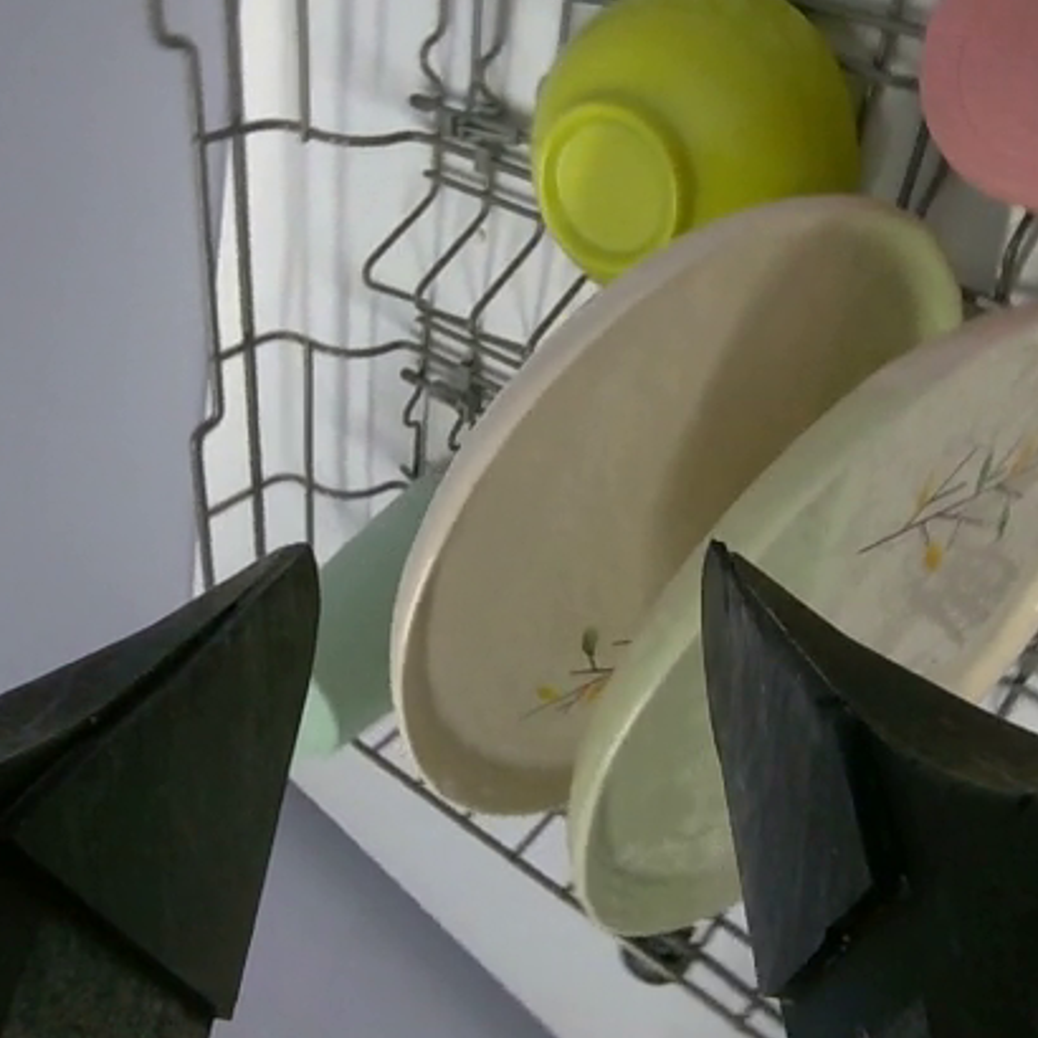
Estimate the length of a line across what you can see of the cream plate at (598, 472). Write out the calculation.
True size ≈ 17.5 cm
Edge pixels: (408, 748), (860, 199)
Apparent size = sqrt((860 - 408)^2 + (748 - 199)^2) = 711 px
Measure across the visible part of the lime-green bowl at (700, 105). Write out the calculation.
True size ≈ 9.2 cm
Edge pixels: (533, 168), (834, 55)
Apparent size = sqrt((834 - 533)^2 + (168 - 55)^2) = 322 px
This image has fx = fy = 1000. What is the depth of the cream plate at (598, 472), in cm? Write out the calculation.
Distance = focal length * true size / apparent size = 1000 * 17.5 / 711 = 24.6 cm
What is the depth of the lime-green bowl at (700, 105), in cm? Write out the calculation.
Distance = focal length * true size / apparent size = 1000 * 9.2 / 322 = 28.6 cm
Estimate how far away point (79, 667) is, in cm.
9.9
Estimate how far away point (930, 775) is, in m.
0.07
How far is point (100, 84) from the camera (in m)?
0.44
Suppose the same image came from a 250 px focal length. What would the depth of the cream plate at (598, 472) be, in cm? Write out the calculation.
Distance = focal length * true size / apparent size = 250 * 17.5 / 711 = 6.2 cm
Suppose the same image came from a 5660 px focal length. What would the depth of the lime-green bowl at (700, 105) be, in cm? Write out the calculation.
Distance = focal length * true size / apparent size = 5660 * 9.2 / 322 = 161.7 cm
